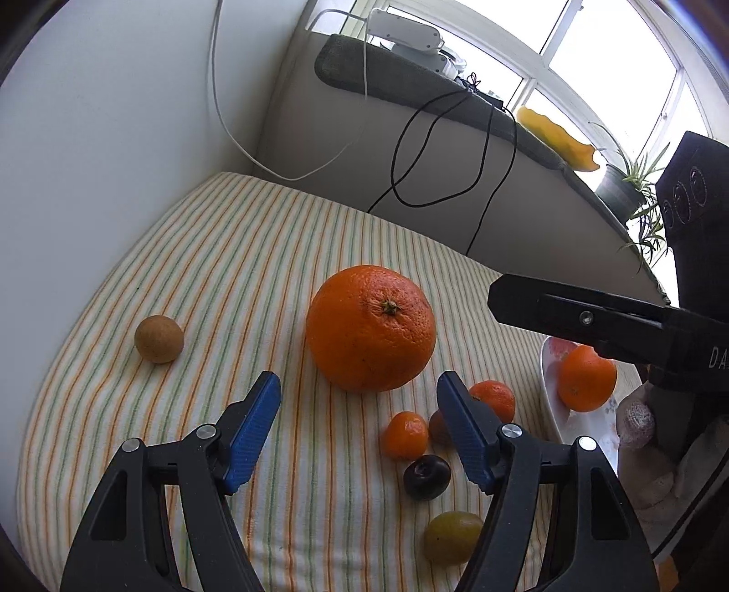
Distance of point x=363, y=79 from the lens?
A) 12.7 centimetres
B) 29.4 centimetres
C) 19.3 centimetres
B
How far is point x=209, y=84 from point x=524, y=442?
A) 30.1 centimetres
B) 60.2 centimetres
A
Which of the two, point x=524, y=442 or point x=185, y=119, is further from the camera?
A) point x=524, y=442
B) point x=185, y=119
B
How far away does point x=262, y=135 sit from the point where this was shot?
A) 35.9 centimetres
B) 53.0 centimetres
A
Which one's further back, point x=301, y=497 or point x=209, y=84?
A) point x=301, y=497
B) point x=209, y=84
B
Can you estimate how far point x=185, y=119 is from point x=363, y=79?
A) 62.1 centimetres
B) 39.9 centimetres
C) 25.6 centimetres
C
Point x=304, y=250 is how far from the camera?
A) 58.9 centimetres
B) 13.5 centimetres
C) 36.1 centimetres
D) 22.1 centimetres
D
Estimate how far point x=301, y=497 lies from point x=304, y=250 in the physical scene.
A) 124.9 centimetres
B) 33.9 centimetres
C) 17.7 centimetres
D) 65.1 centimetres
C
